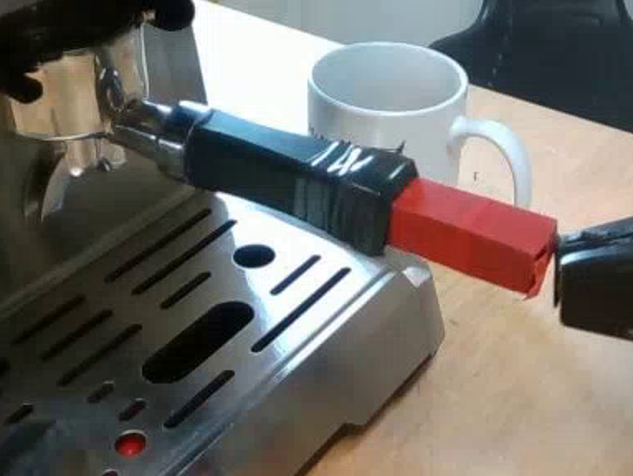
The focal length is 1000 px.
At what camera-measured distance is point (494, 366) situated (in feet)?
1.530

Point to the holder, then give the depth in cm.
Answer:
(73, 113), 31.6 cm

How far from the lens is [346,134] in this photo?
485mm

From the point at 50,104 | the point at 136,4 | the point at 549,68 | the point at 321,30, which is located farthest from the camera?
the point at 321,30

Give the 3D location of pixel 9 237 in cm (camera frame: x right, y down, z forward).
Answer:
(-12.0, 0.0, 40.2)

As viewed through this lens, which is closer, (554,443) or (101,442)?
(101,442)

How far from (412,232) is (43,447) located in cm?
19.0

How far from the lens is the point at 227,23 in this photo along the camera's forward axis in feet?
2.581

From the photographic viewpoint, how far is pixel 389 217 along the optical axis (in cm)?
28.9

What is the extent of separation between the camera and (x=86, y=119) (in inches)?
12.59

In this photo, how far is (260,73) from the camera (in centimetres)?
71.9

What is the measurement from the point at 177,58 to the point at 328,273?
119 millimetres

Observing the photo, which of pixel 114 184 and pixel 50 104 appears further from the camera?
pixel 114 184

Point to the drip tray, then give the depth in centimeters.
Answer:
(238, 337), 39.5 centimeters

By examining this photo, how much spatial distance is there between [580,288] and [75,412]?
0.621ft

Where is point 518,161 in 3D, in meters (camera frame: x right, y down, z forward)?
(0.097, -0.037, 0.481)

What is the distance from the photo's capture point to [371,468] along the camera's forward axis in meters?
0.414

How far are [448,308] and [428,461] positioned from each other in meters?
0.105

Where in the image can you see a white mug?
[395, 113]

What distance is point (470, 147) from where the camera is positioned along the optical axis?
63.6 centimetres
